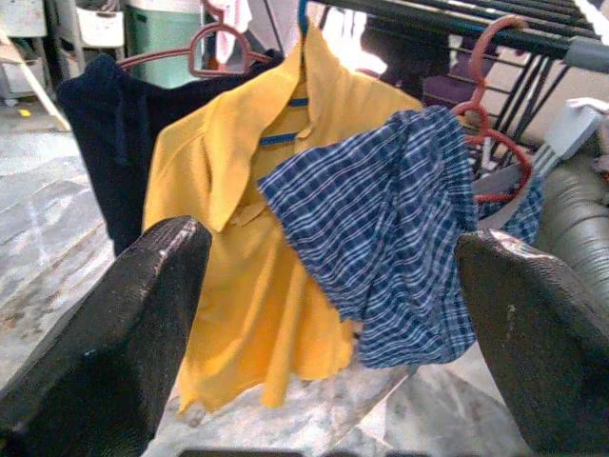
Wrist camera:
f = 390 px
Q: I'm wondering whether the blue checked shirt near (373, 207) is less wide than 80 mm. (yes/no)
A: No
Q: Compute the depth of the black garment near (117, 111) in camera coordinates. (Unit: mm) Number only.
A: 429
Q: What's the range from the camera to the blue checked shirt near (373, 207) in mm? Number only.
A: 359
